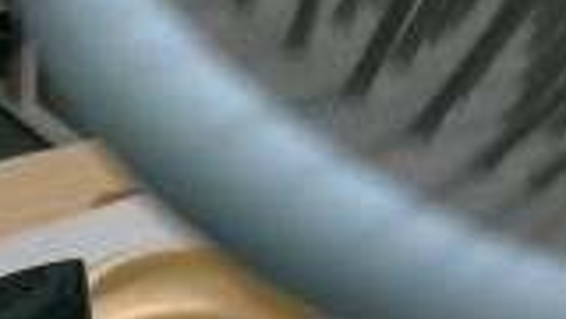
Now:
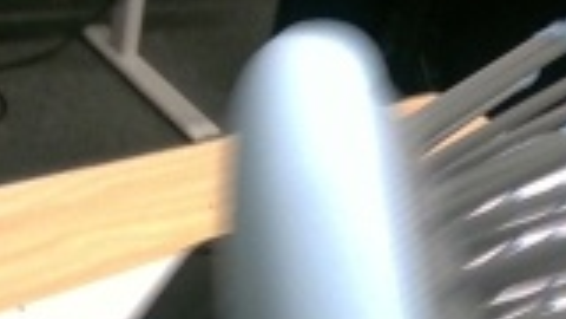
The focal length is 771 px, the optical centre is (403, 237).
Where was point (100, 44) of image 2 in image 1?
out of view
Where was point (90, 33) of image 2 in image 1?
out of view
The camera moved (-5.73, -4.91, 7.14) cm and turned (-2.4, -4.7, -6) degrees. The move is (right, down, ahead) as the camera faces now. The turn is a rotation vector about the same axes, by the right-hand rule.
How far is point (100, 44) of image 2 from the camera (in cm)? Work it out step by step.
Same point in image 1: out of view, so can't triangulate
Depth ≈ 177.3 cm
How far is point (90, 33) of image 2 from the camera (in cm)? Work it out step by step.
Same point in image 1: out of view, so can't triangulate
Depth ≈ 180.0 cm
